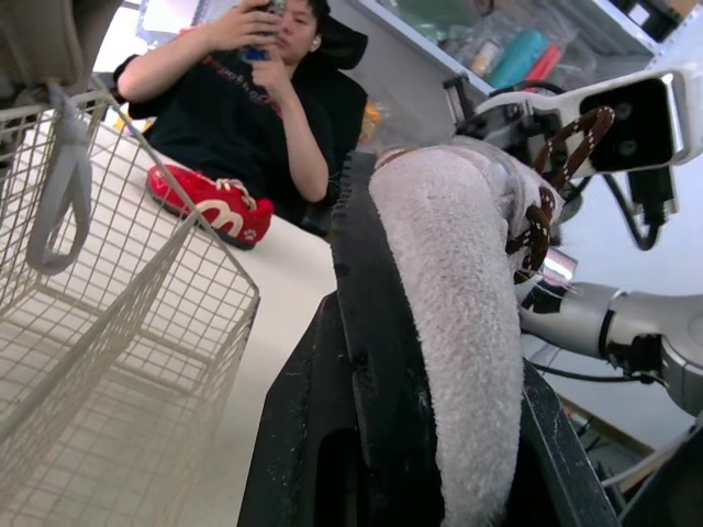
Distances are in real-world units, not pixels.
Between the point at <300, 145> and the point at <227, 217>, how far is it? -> ~0.536 meters
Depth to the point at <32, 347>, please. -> It's 0.294 meters away.
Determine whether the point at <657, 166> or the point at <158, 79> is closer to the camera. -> Closer: the point at <657, 166>
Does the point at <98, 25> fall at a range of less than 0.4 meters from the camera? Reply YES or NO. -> YES.
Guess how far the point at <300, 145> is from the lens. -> Its depth is about 1.041 meters.
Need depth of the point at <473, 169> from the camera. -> Depth: 0.072 meters.
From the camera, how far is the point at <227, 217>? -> Roughly 0.555 meters.
